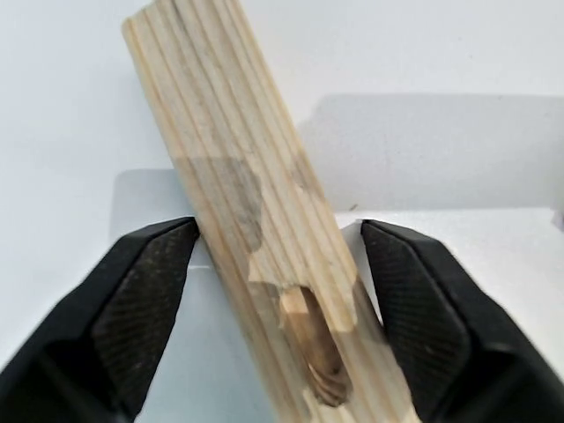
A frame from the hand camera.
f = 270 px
- depth reading for the wooden dowel peg at pixel (317, 356): 3.1 in
- measured distance the spot at (166, 33) to the wooden dowel peg at pixel (317, 356): 4.7 in
- the spot at (143, 338)/the spot at (451, 187) farther from lens: the spot at (451, 187)
- measured depth of the spot at (166, 33): 3.7 in
